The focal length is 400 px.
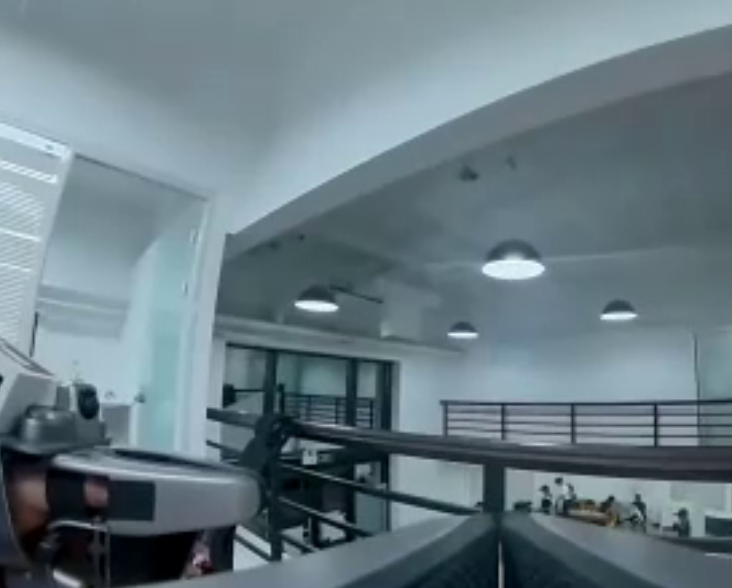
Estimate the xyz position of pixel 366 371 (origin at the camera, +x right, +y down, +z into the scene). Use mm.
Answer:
(-30, 1467, 7782)

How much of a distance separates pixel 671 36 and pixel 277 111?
8.617ft

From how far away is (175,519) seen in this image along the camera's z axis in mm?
188

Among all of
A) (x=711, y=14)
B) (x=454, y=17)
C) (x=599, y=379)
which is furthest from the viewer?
(x=599, y=379)

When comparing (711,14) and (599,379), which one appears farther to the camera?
(599,379)

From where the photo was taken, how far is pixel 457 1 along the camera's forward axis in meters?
1.674

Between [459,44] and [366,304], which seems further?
[366,304]

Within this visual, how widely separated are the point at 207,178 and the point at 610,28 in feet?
8.871

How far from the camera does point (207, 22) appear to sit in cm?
286.9

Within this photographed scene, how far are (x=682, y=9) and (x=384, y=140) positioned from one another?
1264mm

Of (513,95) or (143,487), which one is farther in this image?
(513,95)

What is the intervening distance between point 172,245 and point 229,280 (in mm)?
2544

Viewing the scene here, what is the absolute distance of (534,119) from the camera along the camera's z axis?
53.46 inches

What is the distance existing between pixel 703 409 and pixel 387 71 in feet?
20.356

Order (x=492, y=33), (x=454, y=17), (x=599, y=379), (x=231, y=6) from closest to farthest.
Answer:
(x=492, y=33) < (x=454, y=17) < (x=231, y=6) < (x=599, y=379)

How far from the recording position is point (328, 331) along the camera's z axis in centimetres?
624.1

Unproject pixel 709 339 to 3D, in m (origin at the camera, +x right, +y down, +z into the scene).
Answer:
(5.063, 0.659, 4.622)

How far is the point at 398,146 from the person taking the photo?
1.707 meters

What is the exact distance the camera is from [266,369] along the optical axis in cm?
708.8

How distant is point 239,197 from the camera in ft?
10.055

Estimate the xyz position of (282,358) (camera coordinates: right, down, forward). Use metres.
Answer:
(-1.457, 1.095, 7.241)

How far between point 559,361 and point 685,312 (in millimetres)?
2335

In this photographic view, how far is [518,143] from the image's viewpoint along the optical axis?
3591 mm
